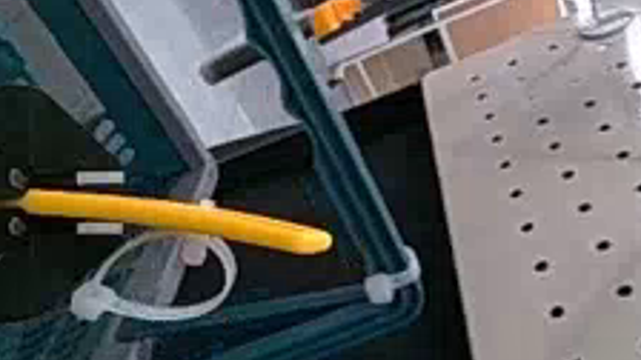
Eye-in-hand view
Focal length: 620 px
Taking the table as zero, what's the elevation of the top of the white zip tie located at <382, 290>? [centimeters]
9.1
